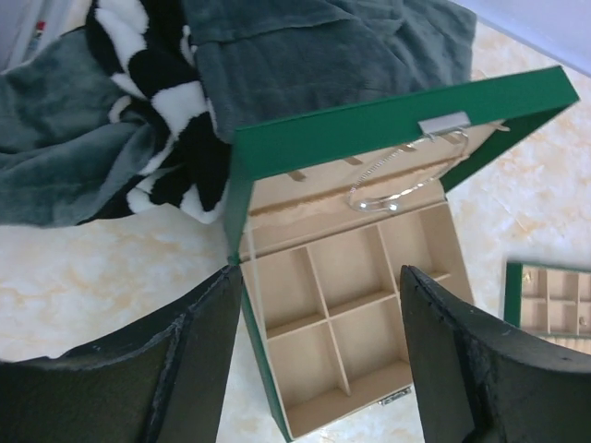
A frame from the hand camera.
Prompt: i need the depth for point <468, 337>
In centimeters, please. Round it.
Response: 8 cm

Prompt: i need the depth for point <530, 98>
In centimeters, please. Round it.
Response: 24 cm

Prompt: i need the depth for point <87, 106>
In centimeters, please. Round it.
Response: 37 cm

